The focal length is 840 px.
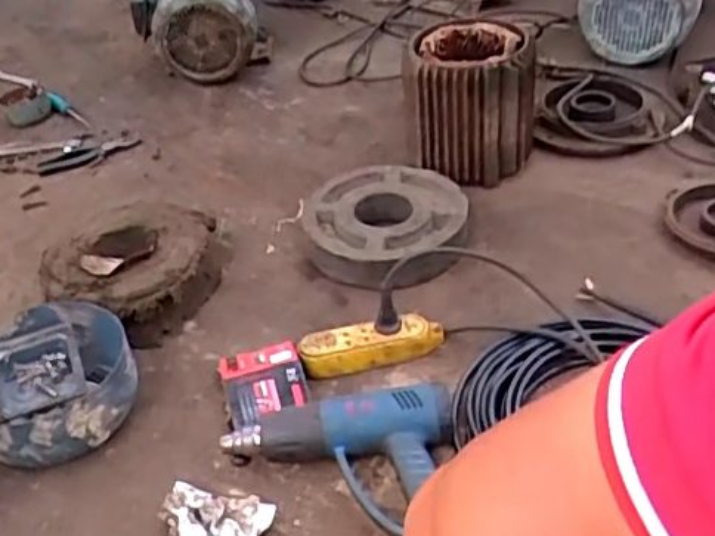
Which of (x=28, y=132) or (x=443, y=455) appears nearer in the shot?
(x=443, y=455)

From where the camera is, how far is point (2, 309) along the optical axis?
1276 millimetres

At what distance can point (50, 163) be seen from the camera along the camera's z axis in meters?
1.607

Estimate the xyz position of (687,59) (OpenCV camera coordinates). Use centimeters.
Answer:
(53.0, -33.5, 138.6)

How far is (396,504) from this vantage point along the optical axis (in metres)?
0.912

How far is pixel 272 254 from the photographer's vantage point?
129.3 centimetres

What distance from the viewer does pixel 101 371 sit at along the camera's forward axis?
1.099 m

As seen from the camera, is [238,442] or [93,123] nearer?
[238,442]

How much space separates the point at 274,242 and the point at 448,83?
36.1cm

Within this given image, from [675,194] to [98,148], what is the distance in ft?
3.461

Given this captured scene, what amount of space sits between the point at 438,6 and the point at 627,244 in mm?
734

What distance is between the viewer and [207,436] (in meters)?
1.011

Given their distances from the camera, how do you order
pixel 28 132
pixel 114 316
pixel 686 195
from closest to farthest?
pixel 114 316, pixel 686 195, pixel 28 132

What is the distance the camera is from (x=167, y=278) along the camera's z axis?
1.163 meters

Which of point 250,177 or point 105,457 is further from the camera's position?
point 250,177

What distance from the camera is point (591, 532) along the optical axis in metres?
0.262

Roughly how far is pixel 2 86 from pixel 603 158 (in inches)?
55.92

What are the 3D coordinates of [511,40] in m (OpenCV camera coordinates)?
(0.220, -0.326, 1.221)

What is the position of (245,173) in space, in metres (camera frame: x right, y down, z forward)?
(-0.198, -0.168, 1.488)

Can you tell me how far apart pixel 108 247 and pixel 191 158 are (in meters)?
0.338

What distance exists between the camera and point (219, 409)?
103.4 cm

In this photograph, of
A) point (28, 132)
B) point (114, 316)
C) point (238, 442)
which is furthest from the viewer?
point (28, 132)

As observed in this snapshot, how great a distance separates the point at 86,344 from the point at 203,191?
39.7 cm
